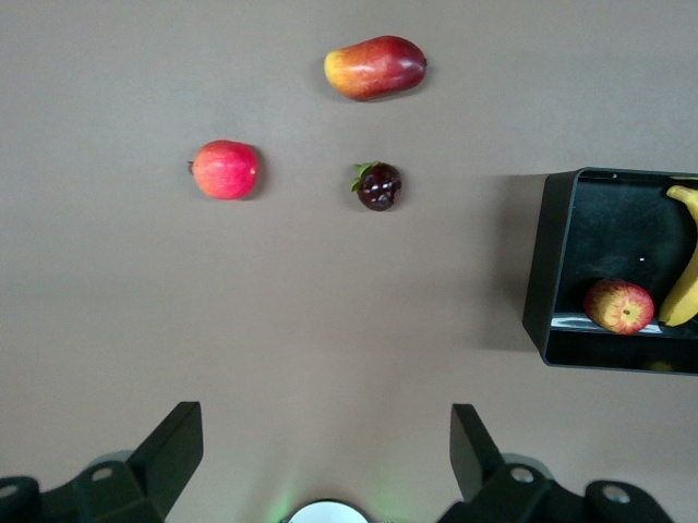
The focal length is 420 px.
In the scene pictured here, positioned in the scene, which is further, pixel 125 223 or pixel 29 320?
pixel 29 320

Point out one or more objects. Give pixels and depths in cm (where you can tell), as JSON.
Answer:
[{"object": "banana", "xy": [685, 272]}, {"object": "apple", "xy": [617, 305], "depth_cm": 53.9}]

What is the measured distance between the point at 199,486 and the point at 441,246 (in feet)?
1.866

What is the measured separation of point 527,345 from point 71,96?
0.730m

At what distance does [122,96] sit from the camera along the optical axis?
1.844ft

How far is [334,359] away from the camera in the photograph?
0.644 m

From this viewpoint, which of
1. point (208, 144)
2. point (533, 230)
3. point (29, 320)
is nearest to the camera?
point (208, 144)

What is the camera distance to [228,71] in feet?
1.800

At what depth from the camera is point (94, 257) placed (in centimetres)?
62.0

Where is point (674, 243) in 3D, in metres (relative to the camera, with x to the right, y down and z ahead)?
(0.446, -0.031, 0.581)

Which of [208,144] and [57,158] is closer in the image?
[208,144]

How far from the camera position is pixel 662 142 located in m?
0.550

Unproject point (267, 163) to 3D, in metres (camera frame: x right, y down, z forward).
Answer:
(-0.116, -0.140, 0.576)

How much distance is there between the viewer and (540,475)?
4.14 inches

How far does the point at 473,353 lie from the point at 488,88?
37.1 cm

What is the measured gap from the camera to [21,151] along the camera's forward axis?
58.6 cm

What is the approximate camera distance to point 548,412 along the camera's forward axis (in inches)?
25.64

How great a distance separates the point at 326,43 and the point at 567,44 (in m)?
0.303
